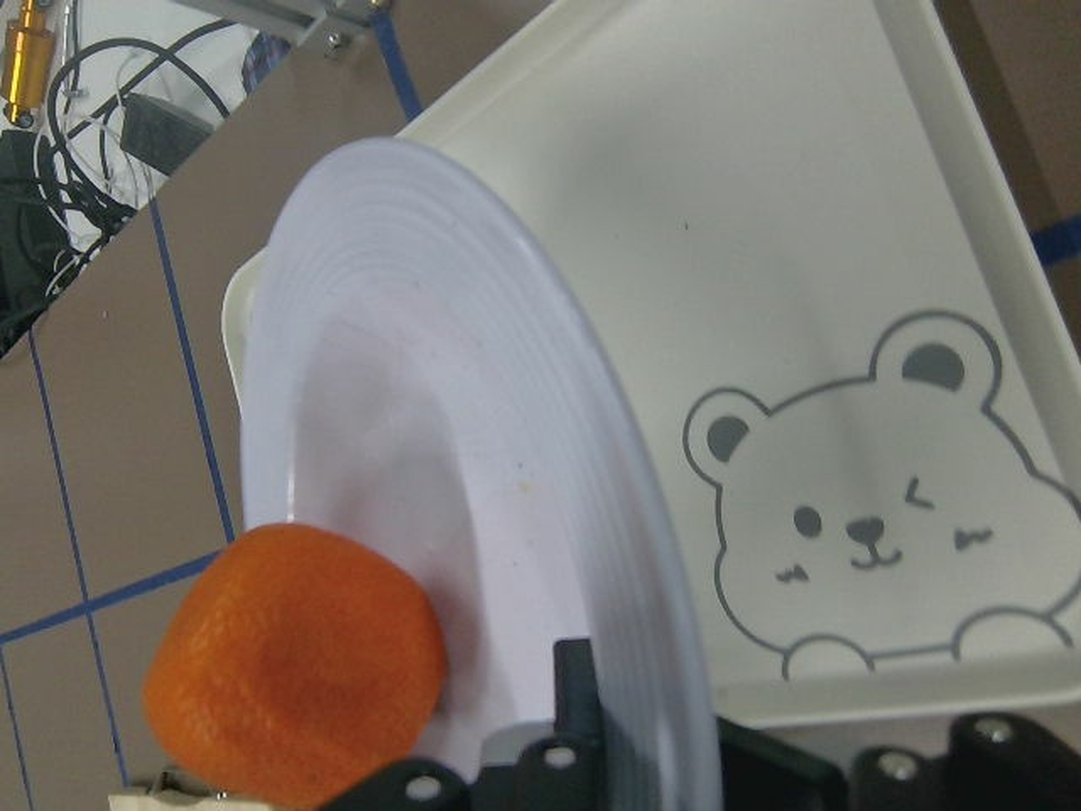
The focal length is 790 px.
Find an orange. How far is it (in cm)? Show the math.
Position in the image: (298, 671)
Opposite edges: (184, 603), (414, 741)
Span in the image = sqrt((414 - 184)^2 + (741 - 603)^2) = 268 px
Actual span: about 8.4 cm
Depth = focal length * actual span / span in the image = 790 * 8.4 / 268 = 24.8 cm
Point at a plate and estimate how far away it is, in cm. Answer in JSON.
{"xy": [436, 414], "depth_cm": 22.7}
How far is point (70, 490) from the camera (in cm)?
62.6
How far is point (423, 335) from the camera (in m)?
0.209
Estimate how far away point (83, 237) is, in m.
0.637
